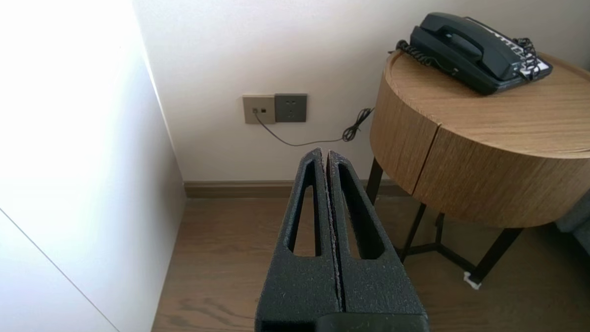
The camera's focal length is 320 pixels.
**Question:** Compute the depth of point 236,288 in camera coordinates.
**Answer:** 91.6 cm.

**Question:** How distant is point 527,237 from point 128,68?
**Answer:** 123.7 cm.

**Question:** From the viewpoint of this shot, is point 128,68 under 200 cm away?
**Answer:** Yes.

